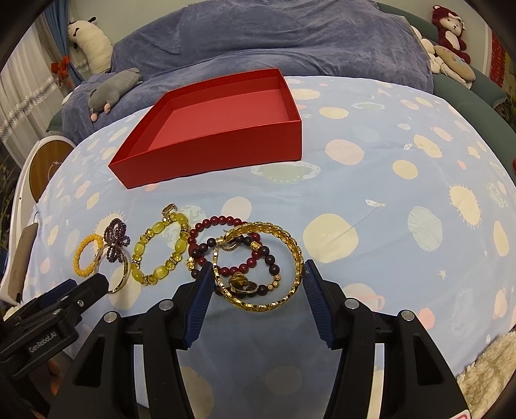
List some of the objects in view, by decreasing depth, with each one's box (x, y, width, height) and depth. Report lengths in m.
1. red box: [109, 69, 193, 120], 0.283 m
2. gold ring: [162, 203, 15, 14], 0.199 m
3. gold ring: [221, 241, 17, 11], 0.166 m
4. dark red bead bracelet: [187, 215, 93, 82], 0.160 m
5. gold ring: [229, 273, 29, 21], 0.142 m

